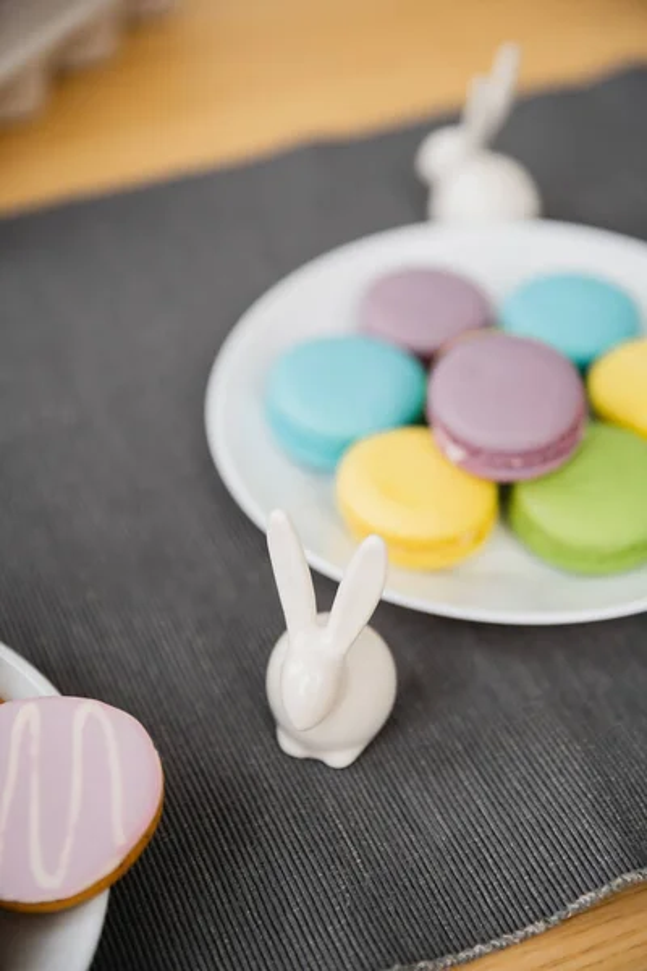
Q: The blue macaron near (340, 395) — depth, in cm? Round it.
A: 47
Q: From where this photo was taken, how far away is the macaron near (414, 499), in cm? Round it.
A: 44
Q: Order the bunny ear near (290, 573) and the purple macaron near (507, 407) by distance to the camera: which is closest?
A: bunny ear
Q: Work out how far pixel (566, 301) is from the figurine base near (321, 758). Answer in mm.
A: 183
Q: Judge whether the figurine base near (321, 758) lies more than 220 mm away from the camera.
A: yes
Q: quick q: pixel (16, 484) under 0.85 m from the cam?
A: yes
